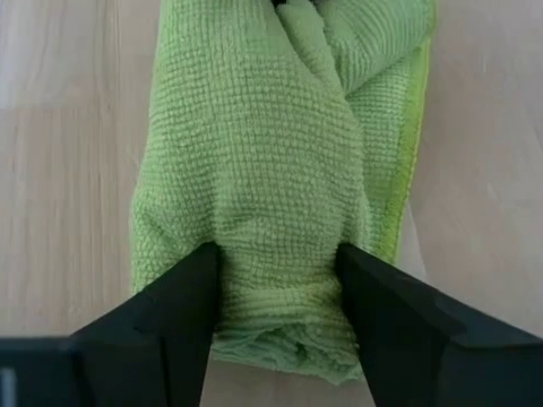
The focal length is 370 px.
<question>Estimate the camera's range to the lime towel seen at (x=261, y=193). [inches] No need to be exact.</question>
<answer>Roughly 4 inches.</answer>
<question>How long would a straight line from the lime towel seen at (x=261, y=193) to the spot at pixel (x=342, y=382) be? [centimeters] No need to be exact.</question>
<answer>Just about 7 centimeters.</answer>
